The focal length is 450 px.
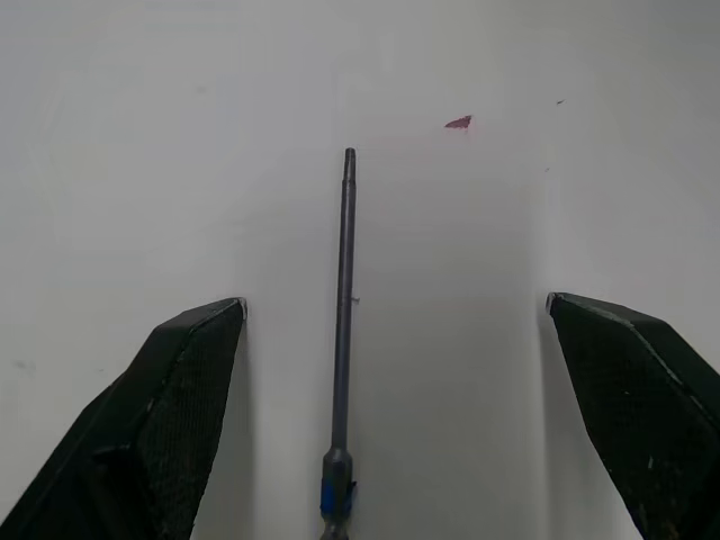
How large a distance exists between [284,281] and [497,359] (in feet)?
0.177

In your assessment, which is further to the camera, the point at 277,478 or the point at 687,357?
the point at 277,478

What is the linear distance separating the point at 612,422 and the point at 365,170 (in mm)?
75

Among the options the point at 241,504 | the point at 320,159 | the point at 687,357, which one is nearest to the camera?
the point at 687,357

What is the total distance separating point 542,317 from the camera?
10.6 centimetres

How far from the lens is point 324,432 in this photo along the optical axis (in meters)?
0.097

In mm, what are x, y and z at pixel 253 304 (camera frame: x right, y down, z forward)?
(-24, 8, 104)

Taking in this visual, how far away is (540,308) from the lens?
106 mm

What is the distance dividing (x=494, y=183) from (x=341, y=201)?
0.039 meters

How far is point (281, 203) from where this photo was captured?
0.109 m

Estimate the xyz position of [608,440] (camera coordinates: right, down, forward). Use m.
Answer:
(0.045, 0.031, 0.078)

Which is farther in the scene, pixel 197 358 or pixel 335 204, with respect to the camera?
pixel 335 204

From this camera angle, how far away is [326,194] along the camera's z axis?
11.0 cm

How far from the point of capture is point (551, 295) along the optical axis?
104mm

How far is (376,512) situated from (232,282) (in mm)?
61

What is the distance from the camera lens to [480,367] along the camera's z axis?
0.339 feet

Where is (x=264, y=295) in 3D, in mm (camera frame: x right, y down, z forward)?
(-21, 6, 105)

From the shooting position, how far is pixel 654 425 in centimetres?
6.6

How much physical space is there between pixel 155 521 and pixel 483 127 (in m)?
0.110

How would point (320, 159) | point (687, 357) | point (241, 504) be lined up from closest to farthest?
point (687, 357)
point (241, 504)
point (320, 159)

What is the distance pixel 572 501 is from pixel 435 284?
5.5cm

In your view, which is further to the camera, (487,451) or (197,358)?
(487,451)

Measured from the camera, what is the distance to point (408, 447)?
0.097 m
